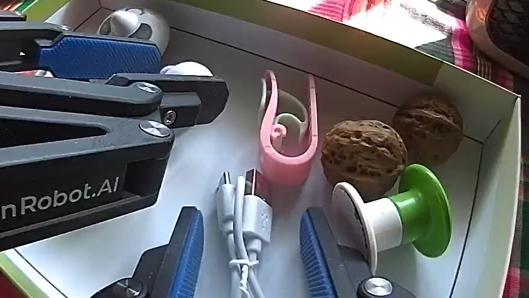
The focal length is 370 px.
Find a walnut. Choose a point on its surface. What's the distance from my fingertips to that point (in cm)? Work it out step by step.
Where the fingertips would meet: at (251, 227), depth ≈ 12.9 cm
Walnut: at (364, 154), depth ≈ 11.9 cm
Forward = object depth − fingertip depth = 11.9 − 12.9 = -1.0 cm
Right of the fingertips ≈ 3.8 cm
Down from the fingertips ≈ -2.7 cm
Straight-line distance = √(forward² + right² + down²) = √((-1.0)² + 3.8² + (-2.7)²) = 4.8 cm
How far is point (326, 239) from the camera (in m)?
0.098
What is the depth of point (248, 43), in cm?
17.7
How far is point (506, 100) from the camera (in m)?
0.123
